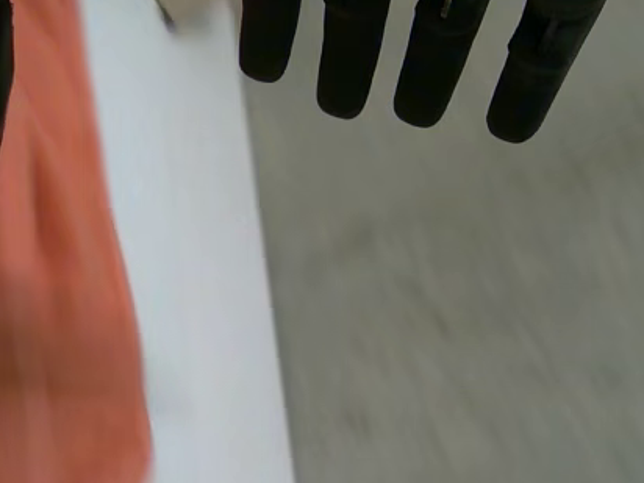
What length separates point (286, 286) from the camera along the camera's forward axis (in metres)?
0.66

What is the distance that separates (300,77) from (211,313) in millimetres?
342

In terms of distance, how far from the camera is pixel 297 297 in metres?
0.65

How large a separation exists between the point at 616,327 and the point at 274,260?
1.092 feet

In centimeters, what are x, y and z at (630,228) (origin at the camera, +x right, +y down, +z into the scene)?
(26.1, -1.0, 55.4)

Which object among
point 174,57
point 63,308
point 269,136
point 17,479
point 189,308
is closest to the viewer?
point 17,479

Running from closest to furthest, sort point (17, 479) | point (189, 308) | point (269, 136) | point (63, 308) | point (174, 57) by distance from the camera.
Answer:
point (17, 479) → point (63, 308) → point (189, 308) → point (174, 57) → point (269, 136)

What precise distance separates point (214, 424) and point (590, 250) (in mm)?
354

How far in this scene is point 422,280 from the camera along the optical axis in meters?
0.61

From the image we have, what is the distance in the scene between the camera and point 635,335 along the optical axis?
0.53 meters

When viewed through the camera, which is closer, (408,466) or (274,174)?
(408,466)

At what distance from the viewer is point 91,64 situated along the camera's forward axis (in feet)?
1.48

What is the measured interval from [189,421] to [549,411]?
0.990 ft

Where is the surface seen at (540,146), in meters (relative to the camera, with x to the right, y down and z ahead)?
(0.202, -0.088, 0.606)

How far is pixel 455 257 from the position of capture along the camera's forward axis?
60.4 centimetres

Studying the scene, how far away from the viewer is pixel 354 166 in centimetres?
67.6

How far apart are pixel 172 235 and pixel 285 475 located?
0.26 m

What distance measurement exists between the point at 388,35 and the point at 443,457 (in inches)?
17.71

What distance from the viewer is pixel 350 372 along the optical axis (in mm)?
606

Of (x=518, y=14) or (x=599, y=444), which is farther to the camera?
(x=518, y=14)

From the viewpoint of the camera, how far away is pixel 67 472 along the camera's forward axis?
0.31 meters

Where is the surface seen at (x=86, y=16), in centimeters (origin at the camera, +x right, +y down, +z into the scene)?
(-18.0, -17.3, 46.4)

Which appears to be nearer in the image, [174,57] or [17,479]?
[17,479]
